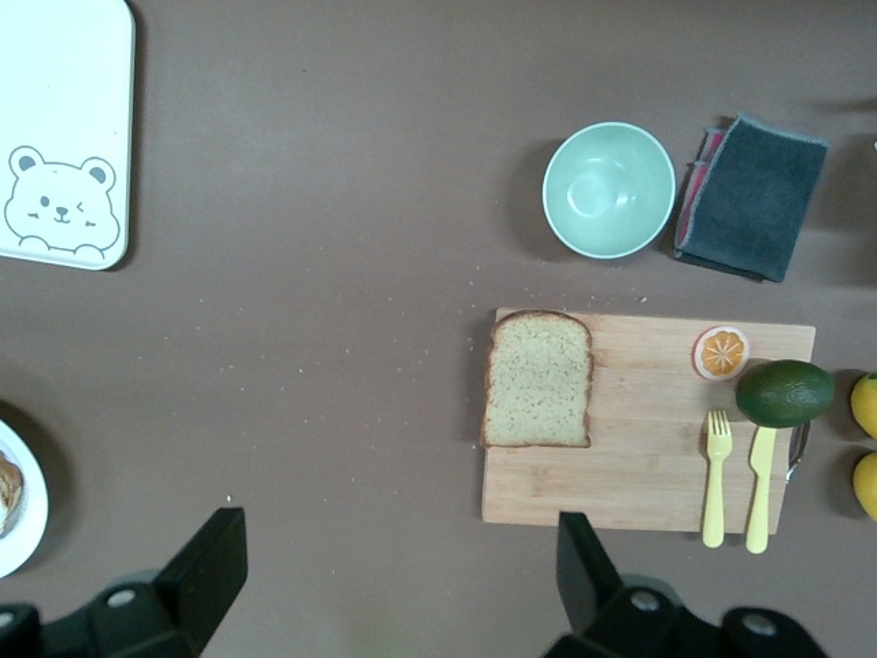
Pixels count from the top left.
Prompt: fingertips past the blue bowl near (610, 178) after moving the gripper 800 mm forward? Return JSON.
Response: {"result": true}

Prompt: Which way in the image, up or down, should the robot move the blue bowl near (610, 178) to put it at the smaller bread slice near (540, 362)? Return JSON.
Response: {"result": "down"}

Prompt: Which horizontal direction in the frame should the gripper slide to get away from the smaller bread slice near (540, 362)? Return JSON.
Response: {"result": "left"}

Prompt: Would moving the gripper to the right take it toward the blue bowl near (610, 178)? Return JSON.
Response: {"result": true}

